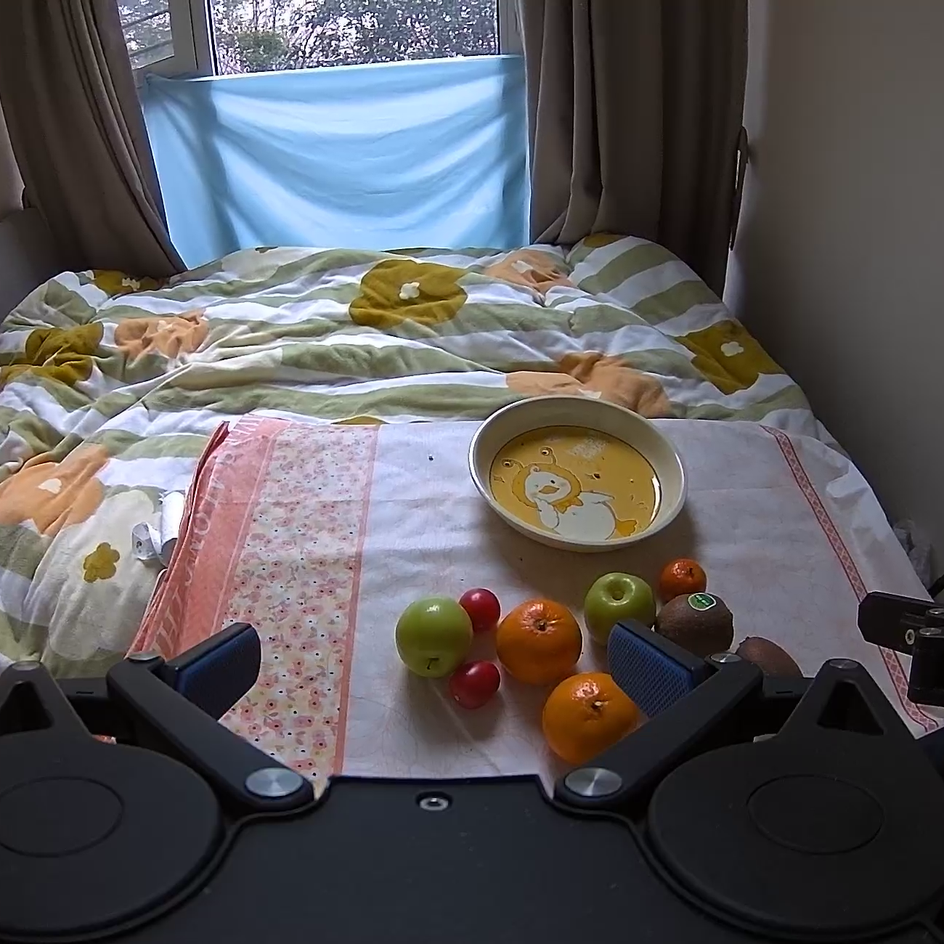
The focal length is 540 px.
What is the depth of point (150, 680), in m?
0.085
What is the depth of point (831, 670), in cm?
7.9
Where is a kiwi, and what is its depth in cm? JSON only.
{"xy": [698, 621], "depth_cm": 34.0}
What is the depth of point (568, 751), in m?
0.297
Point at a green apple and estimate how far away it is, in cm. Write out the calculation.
Position in the image: (436, 630)
Endpoints: (434, 597), (434, 677)
Apparent size = 677 - 597 = 80 px
True size: about 5.4 cm
Depth = focal length * true size / apparent size = 540 * 5.4 / 80 = 36.5 cm
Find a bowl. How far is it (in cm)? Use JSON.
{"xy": [521, 417], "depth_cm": 53.2}
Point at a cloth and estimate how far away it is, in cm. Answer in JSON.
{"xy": [633, 86], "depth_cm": 97.5}
